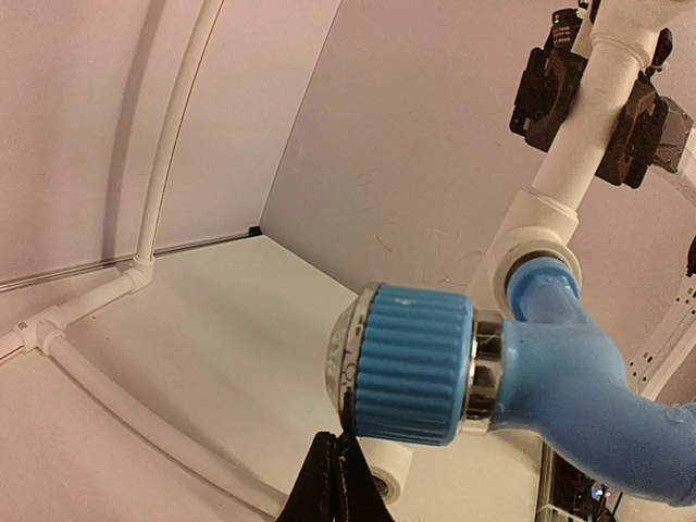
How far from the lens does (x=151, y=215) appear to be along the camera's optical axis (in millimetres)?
460

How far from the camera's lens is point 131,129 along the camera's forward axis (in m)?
0.477

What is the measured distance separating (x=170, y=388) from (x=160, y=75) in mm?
439

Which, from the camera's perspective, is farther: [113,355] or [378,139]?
[378,139]

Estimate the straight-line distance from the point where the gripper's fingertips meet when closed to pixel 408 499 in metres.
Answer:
0.339

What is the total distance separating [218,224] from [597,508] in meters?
0.861

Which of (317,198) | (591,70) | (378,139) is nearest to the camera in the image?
(591,70)

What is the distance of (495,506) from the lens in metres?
0.358

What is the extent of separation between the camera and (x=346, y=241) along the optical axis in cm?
77.6

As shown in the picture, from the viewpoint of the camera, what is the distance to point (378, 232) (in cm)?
73.8

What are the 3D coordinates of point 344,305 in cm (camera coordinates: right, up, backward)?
(1.0, -9.4, -68.8)

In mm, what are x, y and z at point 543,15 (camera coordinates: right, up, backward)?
(371, 432, -504)

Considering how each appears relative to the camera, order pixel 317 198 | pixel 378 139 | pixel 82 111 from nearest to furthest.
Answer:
pixel 82 111
pixel 378 139
pixel 317 198

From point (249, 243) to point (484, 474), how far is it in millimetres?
619

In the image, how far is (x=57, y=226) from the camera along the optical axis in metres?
0.442

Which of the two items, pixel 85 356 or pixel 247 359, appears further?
pixel 247 359

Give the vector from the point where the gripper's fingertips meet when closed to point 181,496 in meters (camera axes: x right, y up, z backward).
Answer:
(-0.142, -0.165, -0.170)

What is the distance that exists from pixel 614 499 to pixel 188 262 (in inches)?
32.49

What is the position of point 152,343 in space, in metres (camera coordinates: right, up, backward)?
(-0.235, -0.112, -0.420)

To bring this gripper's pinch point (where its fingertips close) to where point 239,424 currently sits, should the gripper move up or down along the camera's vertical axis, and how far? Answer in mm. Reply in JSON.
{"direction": "down", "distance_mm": 134}

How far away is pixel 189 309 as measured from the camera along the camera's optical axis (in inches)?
19.99

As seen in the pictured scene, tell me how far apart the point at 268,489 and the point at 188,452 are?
81 mm

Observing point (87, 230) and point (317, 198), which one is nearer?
point (87, 230)

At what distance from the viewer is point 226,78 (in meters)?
0.578

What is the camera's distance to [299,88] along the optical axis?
2.447ft

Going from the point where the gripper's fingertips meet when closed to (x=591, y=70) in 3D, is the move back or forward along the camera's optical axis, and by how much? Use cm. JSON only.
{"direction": "forward", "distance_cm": 3.8}

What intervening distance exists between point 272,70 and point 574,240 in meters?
0.645
